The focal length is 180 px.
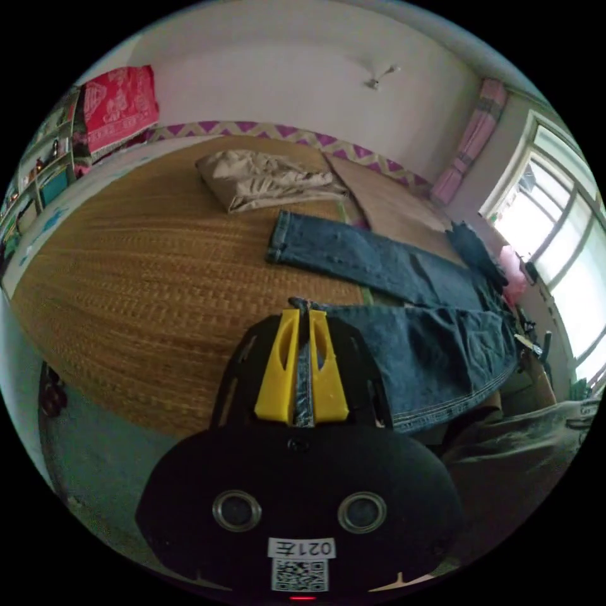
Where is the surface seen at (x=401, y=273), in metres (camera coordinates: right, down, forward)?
(0.228, -0.085, 0.383)

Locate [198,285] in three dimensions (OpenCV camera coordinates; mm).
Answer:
(-145, -33, 219)

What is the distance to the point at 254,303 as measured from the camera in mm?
226

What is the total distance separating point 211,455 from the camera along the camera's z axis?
0.040 meters

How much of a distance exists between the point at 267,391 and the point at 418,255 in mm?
578

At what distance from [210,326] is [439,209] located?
216.2 cm

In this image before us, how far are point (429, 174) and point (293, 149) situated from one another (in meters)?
1.599

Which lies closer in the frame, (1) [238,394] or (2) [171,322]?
(1) [238,394]

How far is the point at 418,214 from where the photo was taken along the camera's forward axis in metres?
0.849

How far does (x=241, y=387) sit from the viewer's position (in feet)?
0.230

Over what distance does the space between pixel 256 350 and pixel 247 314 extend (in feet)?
0.444

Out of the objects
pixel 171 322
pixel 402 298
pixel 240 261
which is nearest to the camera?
pixel 171 322

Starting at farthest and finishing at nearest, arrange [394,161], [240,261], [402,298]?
[394,161]
[402,298]
[240,261]

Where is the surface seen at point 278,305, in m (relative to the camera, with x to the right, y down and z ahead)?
(-0.035, -0.004, 0.233)

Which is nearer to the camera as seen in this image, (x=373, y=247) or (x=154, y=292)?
(x=154, y=292)

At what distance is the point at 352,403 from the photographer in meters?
0.065

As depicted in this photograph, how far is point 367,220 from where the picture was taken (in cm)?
50.5

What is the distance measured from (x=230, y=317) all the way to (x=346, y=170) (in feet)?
3.986

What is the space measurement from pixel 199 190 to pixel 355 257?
42.5 centimetres

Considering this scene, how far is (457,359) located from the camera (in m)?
0.272

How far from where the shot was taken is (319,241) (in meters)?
0.333

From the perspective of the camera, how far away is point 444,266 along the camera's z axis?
512 millimetres
